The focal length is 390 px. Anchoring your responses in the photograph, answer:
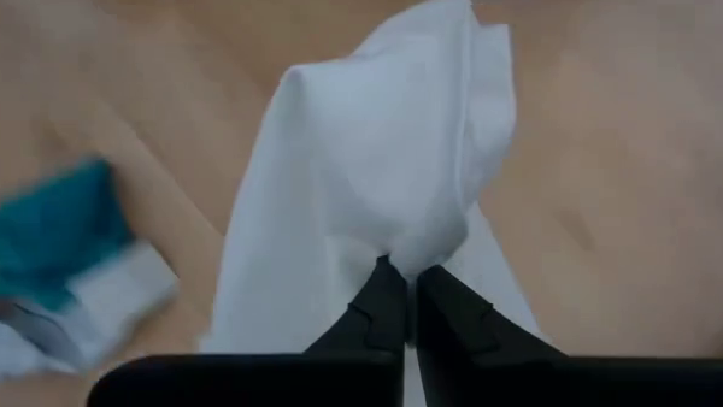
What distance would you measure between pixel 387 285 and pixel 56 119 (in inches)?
12.65

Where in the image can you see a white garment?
(381, 166)

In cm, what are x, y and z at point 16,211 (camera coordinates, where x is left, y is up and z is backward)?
(21.5, -0.5, -24.7)

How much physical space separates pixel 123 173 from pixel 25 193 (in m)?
0.055

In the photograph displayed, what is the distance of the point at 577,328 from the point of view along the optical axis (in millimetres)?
233

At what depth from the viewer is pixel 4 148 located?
29.3 centimetres

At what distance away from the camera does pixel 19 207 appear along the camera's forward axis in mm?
248

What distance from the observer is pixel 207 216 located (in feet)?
0.880

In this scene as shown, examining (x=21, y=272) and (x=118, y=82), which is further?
(x=118, y=82)

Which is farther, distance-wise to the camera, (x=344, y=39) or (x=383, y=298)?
(x=344, y=39)

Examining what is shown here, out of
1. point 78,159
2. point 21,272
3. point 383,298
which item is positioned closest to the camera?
point 383,298

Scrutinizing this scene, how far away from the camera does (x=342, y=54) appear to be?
27.6 cm

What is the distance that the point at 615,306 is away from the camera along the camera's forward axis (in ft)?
0.763

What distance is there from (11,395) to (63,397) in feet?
0.119

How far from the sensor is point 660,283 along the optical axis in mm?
231

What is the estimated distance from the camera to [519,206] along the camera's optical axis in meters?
0.247

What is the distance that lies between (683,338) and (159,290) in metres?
0.327

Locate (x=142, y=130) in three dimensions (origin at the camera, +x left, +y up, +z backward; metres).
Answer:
(0.157, 0.052, -0.283)
